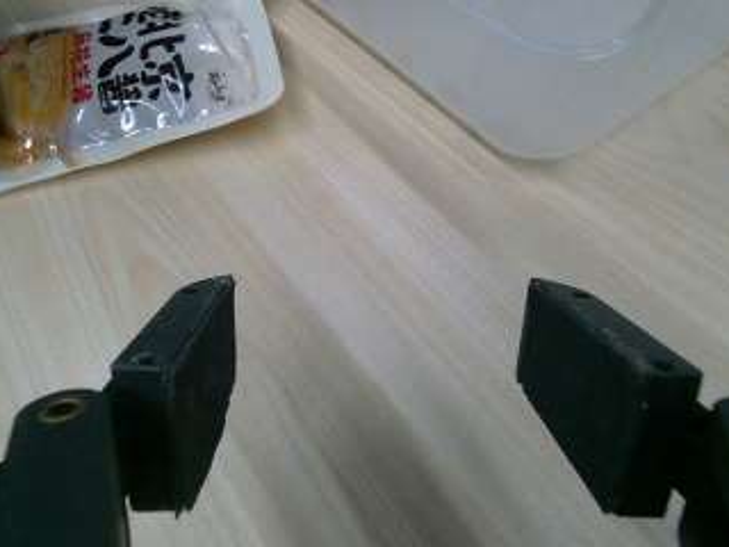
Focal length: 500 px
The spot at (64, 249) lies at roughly 16.6 cm from the camera.
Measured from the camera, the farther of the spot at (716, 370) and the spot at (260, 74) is the spot at (260, 74).
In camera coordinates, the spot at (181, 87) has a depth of 18.8 cm.
